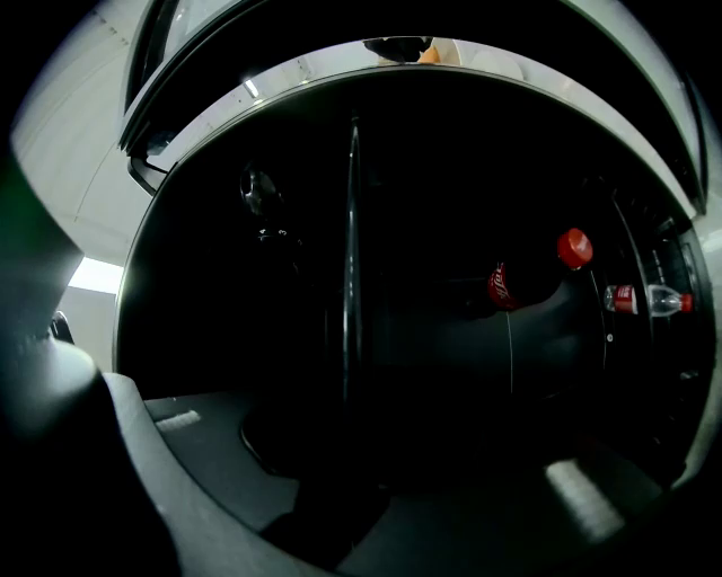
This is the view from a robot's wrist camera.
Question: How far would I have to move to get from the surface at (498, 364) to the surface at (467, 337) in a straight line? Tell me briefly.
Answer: approx 0.070 m

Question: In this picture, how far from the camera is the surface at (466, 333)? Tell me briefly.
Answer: Approximately 0.253 m.

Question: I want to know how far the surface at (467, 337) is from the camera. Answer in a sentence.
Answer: It's about 0.250 m away.

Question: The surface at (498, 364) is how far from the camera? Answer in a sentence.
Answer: It's 0.221 m away.

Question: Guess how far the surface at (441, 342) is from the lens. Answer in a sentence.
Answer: I'd say 0.261 m.

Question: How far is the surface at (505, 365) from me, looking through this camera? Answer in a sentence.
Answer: It's roughly 0.216 m from the lens.

